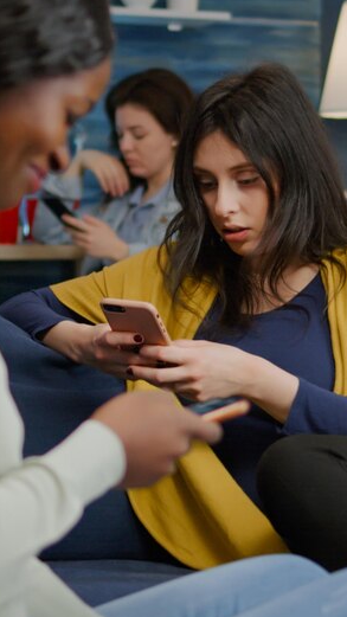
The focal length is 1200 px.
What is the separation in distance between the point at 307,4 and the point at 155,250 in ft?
9.80

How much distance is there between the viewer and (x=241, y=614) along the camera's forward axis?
0.95 m

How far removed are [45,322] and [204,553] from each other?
466 mm

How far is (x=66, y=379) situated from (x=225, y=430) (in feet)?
0.93

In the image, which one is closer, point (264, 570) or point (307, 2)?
point (264, 570)

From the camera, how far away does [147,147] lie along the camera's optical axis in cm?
401

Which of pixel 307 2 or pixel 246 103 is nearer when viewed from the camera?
pixel 246 103

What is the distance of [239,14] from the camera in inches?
187

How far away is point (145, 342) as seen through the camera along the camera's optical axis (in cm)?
170

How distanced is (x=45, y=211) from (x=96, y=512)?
2531 mm

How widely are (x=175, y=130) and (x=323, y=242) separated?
6.92 feet

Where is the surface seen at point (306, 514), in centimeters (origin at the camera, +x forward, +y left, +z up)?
(154, -17, -26)

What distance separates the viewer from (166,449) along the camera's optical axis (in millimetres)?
779

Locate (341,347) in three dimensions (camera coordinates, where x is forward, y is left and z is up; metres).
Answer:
(1.83, -0.26, -0.06)

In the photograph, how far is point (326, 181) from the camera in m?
1.94

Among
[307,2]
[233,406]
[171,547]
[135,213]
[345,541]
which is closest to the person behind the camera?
[233,406]

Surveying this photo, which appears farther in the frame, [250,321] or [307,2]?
[307,2]

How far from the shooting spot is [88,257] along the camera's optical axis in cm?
401

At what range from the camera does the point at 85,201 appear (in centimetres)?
448

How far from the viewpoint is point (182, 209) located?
202 cm

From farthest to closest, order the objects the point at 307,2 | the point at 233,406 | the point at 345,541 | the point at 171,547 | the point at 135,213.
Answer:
1. the point at 307,2
2. the point at 135,213
3. the point at 171,547
4. the point at 345,541
5. the point at 233,406

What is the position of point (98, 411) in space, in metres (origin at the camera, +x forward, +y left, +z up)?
(0.79, 0.05, -0.07)

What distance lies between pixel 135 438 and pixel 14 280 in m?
3.83
